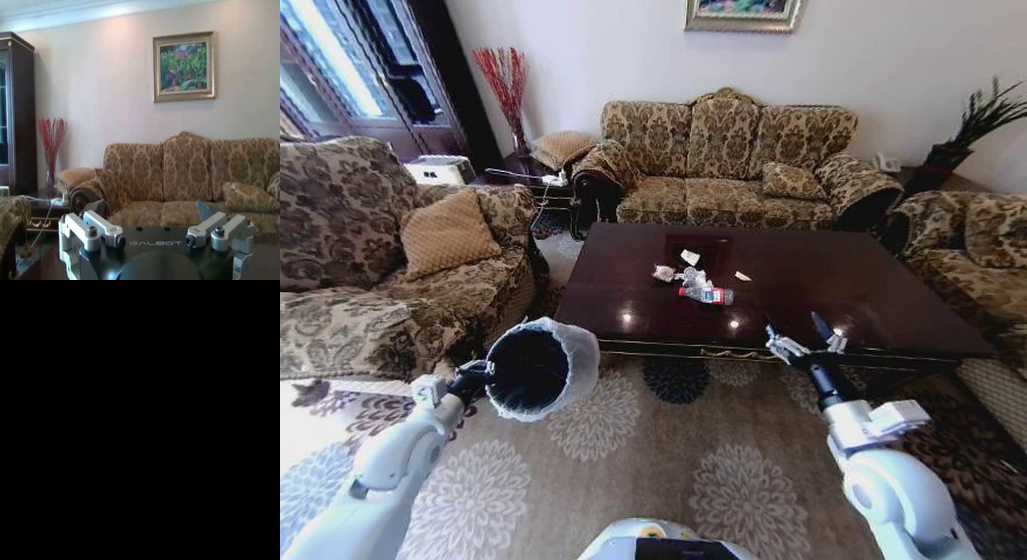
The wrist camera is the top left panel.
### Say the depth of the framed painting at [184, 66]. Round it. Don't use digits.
two hundred forty-five centimetres

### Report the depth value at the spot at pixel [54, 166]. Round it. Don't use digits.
two hundred fifty-seven centimetres

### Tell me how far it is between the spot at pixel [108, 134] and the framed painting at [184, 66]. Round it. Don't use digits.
one hundred twenty-three centimetres

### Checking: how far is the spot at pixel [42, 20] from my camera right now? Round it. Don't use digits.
two hundred seventy-nine centimetres

